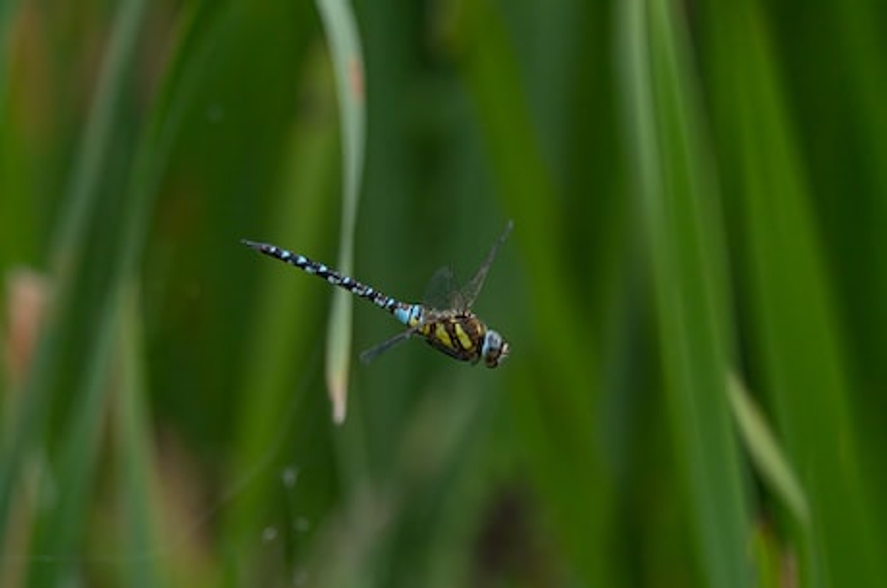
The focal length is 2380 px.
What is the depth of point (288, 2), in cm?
57.6
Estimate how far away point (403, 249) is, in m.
0.61
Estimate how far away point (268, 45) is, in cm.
58.5
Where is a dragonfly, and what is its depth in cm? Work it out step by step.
Position in the image: (427, 317)
Opposite edges: (241, 241), (508, 344)
Apparent size = sqrt((508 - 241)^2 + (344 - 241)^2) = 286 px
Actual size ≈ 6.1 cm
Depth = focal length * actual size / apparent size = 2380 * 6.1 / 286 = 50.8 cm
